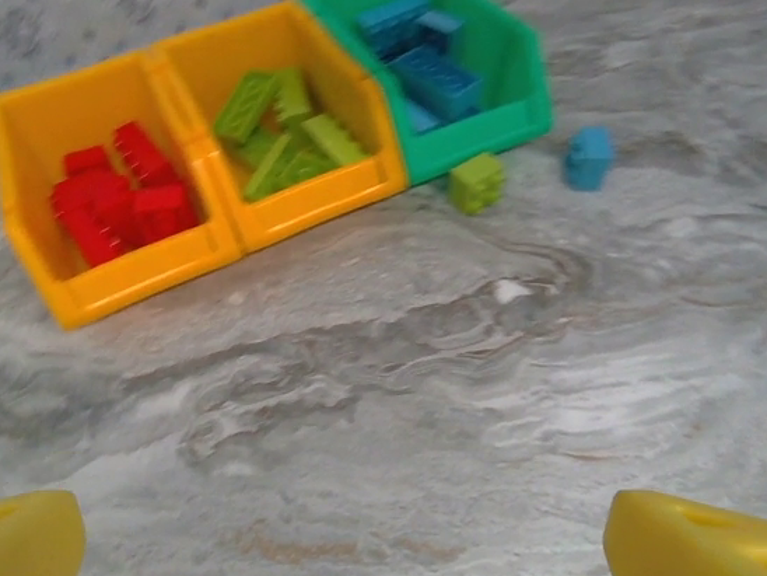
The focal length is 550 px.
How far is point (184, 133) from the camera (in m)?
0.343
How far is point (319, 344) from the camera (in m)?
0.344
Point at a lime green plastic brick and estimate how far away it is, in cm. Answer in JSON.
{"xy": [254, 93], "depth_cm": 42.9}
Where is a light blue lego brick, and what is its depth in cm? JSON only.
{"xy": [441, 30], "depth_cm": 40.9}
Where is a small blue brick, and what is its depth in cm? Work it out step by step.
Position in the image: (434, 81)
Edges: (399, 57), (474, 107)
Apparent size = √((474 - 399)² + (107 - 57)²) = 90 px
Physical size ≈ 7.1 cm
Depth = focal length · physical size / apparent size = 550 · 7.1 / 90 = 43.4 cm
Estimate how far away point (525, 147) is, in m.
0.426
